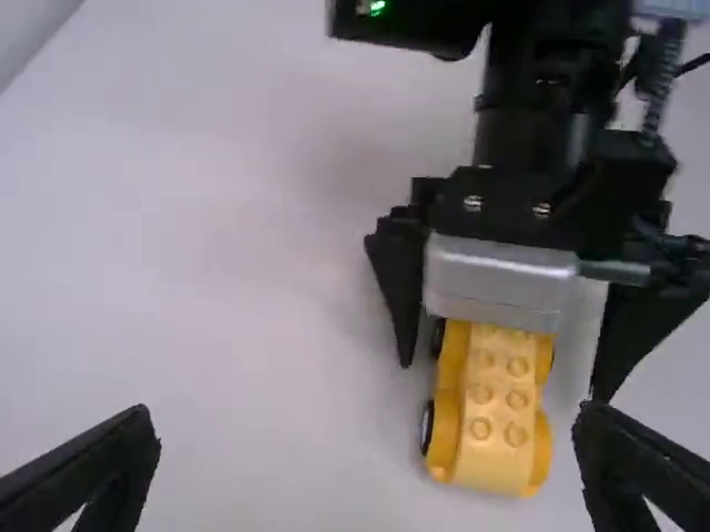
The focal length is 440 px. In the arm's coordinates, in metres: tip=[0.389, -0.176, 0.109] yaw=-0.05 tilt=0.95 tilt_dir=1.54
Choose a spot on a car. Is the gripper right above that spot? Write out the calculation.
Car: at (492, 421)
Going straight down, the gripper lands at: (376, 469)
Offset right in the picture ≈ 0.053 m
Offset up in the picture ≈ 0.017 m
Picture right, in the arm's axes = (cos(yaw), sin(yaw)) = (cos(-0.05), sin(-0.05)) = (0.999, -0.050)
Picture up, in the arm's axes = (-sin(yaw), cos(yaw)) = (0.050, 0.999)
Move = offset right · picture right + offset up · picture up = 0.053 · (0.999, -0.050) + 0.017 · (0.050, 0.999) = (0.054, 0.014) m
New position = tip + move = (0.389, -0.176) + (0.054, 0.014) = (0.443, -0.162) m
Distance to move = √(0.054² + 0.014²) = 0.056 m
Lined up (within 0.02 m)? 0.056 ≥ 0.02, so no
